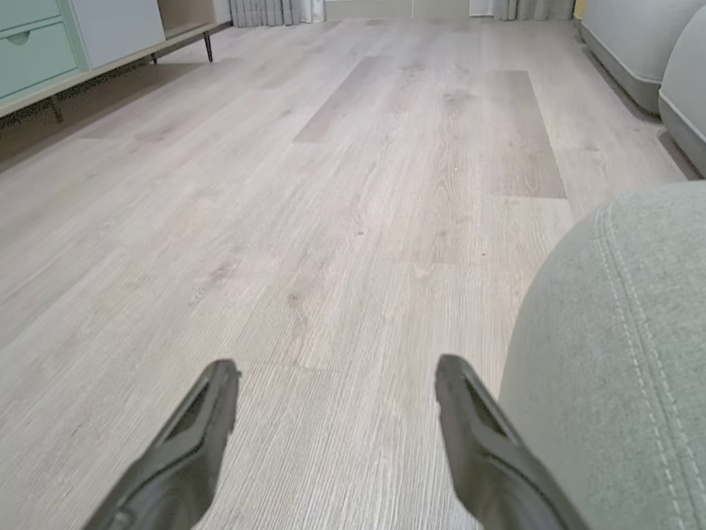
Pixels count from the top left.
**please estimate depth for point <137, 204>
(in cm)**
Approx. 117.1 centimeters

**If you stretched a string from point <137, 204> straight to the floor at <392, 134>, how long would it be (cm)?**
Approx. 74.8 centimeters

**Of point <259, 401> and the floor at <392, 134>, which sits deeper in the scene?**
The floor at <392, 134>

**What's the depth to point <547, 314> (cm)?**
Approx. 31.6 centimeters

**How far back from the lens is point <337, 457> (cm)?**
Approx. 57.4 centimeters

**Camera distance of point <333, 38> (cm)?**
Approx. 284.5 centimeters

